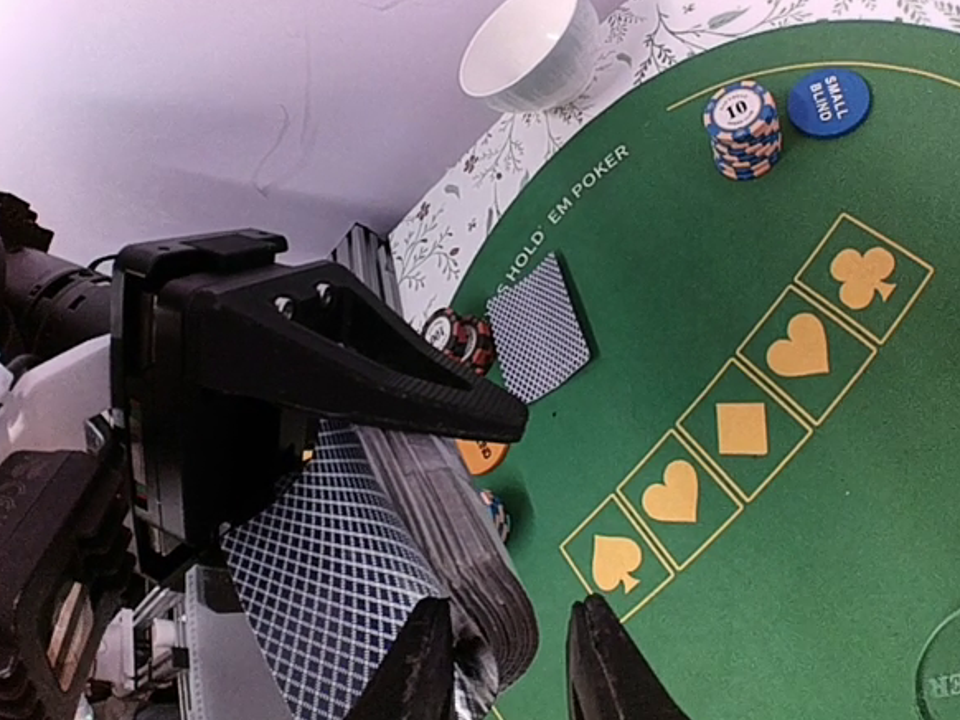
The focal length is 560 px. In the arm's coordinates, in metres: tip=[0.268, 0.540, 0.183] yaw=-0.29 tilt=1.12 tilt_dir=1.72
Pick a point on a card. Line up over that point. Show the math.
Card: at (677, 497)
Where the gripper would land: (509, 618)
Error right in the image ≈ -0.040 m (measured parallel to the ground, though from here the point appears right of the landing spot)
Error up in the image ≈ 0.052 m
Image right, in the arm's axes = (cos(yaw), sin(yaw)) = (cos(-0.29), sin(-0.29)) = (0.958, -0.286)
Image up, in the arm's axes = (-sin(yaw), cos(yaw)) = (0.286, 0.958)
Move = error right × image right + error up × image up = -0.040 × (0.958, -0.286) + 0.052 × (0.286, 0.958) = (-0.023, 0.061) m
Target = tip + move = (0.268, 0.540) + (-0.023, 0.061) = (0.245, 0.601) m
Length of the move = √((-0.023)² + 0.061²) = 0.065 m
Lined up already (within 0.02 m)? 0.065 ≥ 0.02, so no
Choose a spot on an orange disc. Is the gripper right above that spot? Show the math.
Orange disc: at (487, 461)
Where the gripper would land: (509, 618)
Error right in the image ≈ -0.159 m
Error up in the image ≈ 0.096 m
Image right, in the arm's axes = (cos(yaw), sin(yaw)) = (cos(-0.29), sin(-0.29)) = (0.958, -0.286)
Image up, in the arm's axes = (-sin(yaw), cos(yaw)) = (0.286, 0.958)
Move = error right × image right + error up × image up = -0.159 × (0.958, -0.286) + 0.096 × (0.286, 0.958) = (-0.125, 0.137) m
Target = tip + move = (0.268, 0.540) + (-0.125, 0.137) = (0.143, 0.677) m
Length of the move = √((-0.125)² + 0.137²) = 0.185 m
Lined up (within 0.02 m)? 0.185 ≥ 0.02, so no
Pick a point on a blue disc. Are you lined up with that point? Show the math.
Blue disc: at (827, 106)
Where the gripper would land: (509, 618)
Error right in the image ≈ 0.095 m
Error up in the image ≈ 0.223 m
Image right, in the arm's axes = (cos(yaw), sin(yaw)) = (cos(-0.29), sin(-0.29)) = (0.958, -0.286)
Image up, in the arm's axes = (-sin(yaw), cos(yaw)) = (0.286, 0.958)
Move = error right × image right + error up × image up = 0.095 × (0.958, -0.286) + 0.223 × (0.286, 0.958) = (0.155, 0.186) m
Target = tip + move = (0.268, 0.540) + (0.155, 0.186) = (0.423, 0.726) m
Length of the move = √(0.155² + 0.186²) = 0.242 m
Lined up (within 0.02 m)? 0.242 ≥ 0.02, so no
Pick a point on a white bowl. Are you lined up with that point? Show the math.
White bowl: at (541, 68)
Where the gripper would land: (509, 618)
Error right in the image ≈ -0.051 m (measured parallel to the ground, though from here the point appears right of the landing spot)
Error up in the image ≈ 0.320 m
Image right, in the arm's axes = (cos(yaw), sin(yaw)) = (cos(-0.29), sin(-0.29)) = (0.958, -0.286)
Image up, in the arm's axes = (-sin(yaw), cos(yaw)) = (0.286, 0.958)
Move = error right × image right + error up × image up = -0.051 × (0.958, -0.286) + 0.320 × (0.286, 0.958) = (0.043, 0.321) m
Target = tip + move = (0.268, 0.540) + (0.043, 0.321) = (0.311, 0.861) m
Length of the move = √(0.043² + 0.321²) = 0.324 m
Lined up (within 0.02 m)? 0.324 ≥ 0.02, so no
